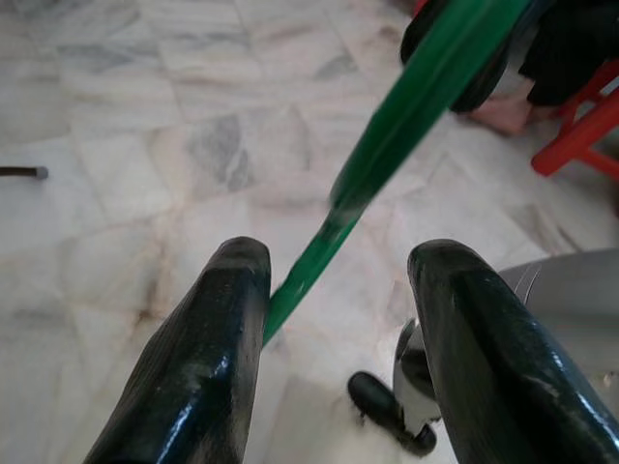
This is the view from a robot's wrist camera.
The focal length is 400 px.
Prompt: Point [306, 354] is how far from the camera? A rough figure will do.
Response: 78 centimetres

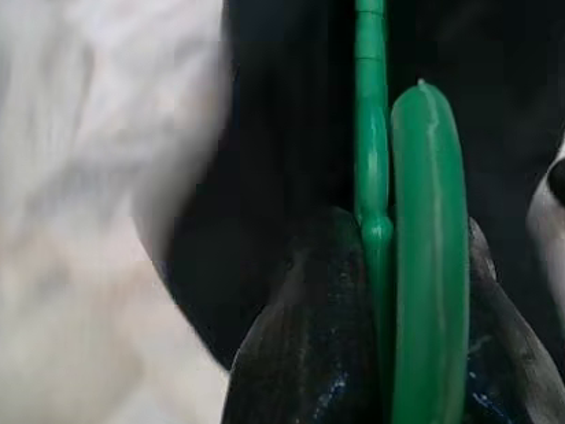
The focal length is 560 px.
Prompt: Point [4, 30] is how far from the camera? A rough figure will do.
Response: 96 centimetres

